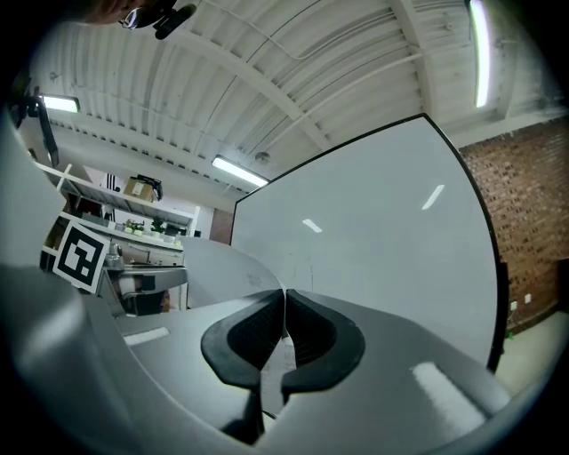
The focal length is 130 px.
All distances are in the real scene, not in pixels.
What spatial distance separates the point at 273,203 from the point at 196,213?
1.397 m

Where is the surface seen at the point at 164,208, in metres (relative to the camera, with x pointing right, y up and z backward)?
(-1.495, 0.193, -1.317)

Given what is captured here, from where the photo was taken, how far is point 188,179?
213.4cm

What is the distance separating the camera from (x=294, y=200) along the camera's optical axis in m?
0.593

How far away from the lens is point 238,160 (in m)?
2.029

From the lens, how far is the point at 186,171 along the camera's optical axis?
2.098 metres

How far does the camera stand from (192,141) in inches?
62.15

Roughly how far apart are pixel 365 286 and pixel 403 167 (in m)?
0.387

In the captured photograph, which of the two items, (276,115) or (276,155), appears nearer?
(276,115)

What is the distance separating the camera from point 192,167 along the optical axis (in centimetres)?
206.5

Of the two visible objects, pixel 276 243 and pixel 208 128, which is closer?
pixel 276 243

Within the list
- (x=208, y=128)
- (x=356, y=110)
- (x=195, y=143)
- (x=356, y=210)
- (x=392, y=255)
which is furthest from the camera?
(x=195, y=143)

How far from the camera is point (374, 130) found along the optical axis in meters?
0.410

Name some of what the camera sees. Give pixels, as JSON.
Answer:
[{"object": "sheet", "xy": [209, 267]}]

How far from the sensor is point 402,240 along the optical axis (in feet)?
0.972

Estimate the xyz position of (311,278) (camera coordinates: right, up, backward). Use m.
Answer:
(0.091, -0.190, -0.443)

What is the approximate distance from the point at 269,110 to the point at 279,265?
1.694 m

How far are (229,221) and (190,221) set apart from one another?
3286 millimetres
